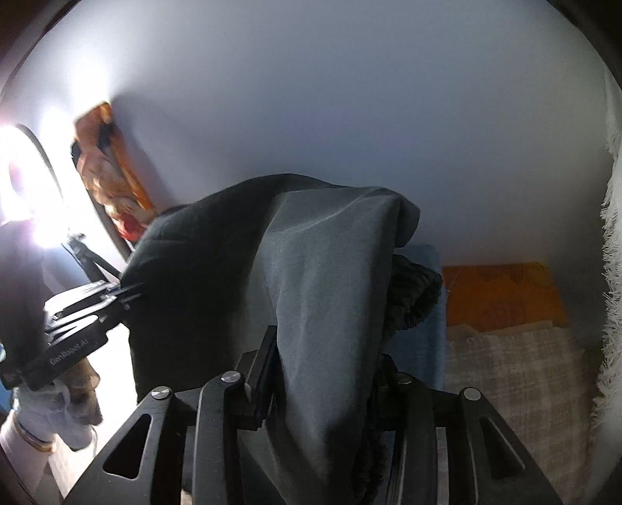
Now find how far the point at [205, 151] is from the point at [339, 278]. Report lengths in meters. Just the number. -> 0.204
Which is farther away in this picture, the point at [354, 327] or the point at [482, 201]? -> point at [482, 201]
Which is farther from the spot the photo was taken from, the point at [299, 431] or the point at [178, 149]? -> point at [178, 149]
Please compare the point at [205, 151] and the point at [339, 278] and say which is nearer to the camera. -> point at [339, 278]
distance camera the point at [513, 270]
Report lengths in meters. Just the number. -> 0.214
Distance between the point at [354, 327] and the point at [299, 431] please
Report lengths in meters. Just the number. -> 0.042
Judging from the image, how far is the point at [513, 270] from the point at [482, 201] (meters)? Just the number. -> 0.113
